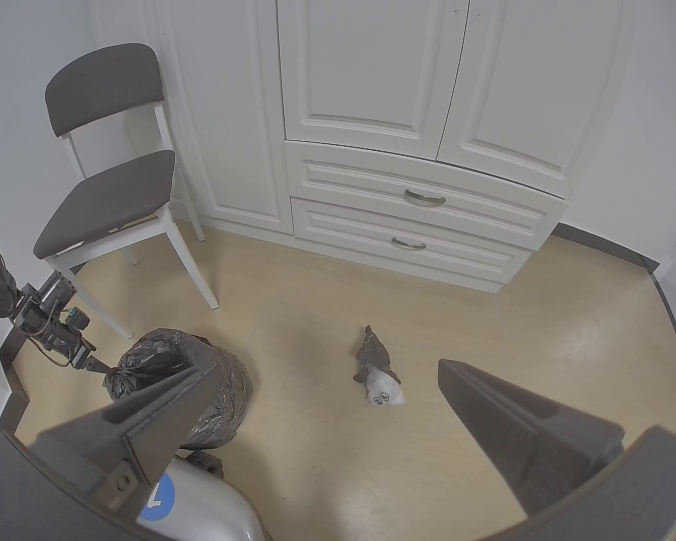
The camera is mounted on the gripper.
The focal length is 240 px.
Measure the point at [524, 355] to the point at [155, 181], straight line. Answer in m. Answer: 1.213
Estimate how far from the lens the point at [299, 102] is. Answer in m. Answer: 0.490
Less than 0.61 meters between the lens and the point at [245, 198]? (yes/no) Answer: no
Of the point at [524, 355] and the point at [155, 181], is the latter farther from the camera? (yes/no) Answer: no
